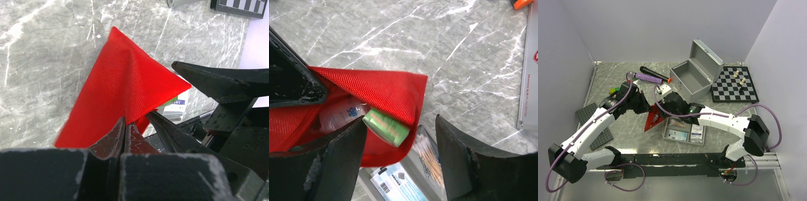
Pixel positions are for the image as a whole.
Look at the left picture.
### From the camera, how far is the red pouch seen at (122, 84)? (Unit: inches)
6.5 inches

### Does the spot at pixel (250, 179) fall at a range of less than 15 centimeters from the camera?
yep

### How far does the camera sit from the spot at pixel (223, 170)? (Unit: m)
0.033 meters

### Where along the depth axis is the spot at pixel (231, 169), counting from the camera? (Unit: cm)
10.9 centimeters

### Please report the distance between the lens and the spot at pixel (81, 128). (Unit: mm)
187 millimeters

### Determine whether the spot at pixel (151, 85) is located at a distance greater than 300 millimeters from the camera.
nope

